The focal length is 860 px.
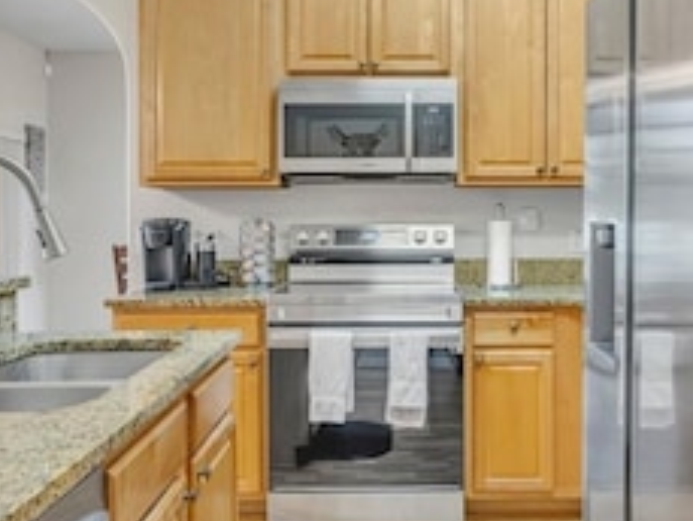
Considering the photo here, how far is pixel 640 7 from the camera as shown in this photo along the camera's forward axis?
64.7 inches

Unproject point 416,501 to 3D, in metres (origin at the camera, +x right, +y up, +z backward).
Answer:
(0.29, -0.94, -3.41)

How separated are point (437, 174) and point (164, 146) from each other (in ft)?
3.85

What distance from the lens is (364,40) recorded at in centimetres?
367

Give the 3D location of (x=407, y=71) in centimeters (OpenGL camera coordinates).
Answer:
(27, 82, -368)

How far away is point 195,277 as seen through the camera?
398 cm

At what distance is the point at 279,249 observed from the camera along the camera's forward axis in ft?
13.3

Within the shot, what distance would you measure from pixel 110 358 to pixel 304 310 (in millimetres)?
1318

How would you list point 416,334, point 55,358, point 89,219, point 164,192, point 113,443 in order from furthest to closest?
1. point 89,219
2. point 164,192
3. point 416,334
4. point 55,358
5. point 113,443

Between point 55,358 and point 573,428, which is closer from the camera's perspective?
point 55,358

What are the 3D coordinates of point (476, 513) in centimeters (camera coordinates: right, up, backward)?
(54, -102, -352)

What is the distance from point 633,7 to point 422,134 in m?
1.95

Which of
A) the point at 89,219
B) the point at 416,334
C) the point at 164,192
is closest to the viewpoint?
the point at 416,334

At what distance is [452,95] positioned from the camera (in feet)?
11.8

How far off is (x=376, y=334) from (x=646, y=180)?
1.86 m

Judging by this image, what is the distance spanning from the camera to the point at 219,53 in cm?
371

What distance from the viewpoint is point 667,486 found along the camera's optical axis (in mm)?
1521

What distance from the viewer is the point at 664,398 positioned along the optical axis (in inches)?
60.1

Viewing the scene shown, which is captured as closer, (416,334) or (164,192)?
(416,334)

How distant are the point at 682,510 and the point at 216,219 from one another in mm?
3000

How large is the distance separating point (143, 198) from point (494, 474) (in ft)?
6.70

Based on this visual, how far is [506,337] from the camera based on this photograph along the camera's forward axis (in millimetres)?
3385
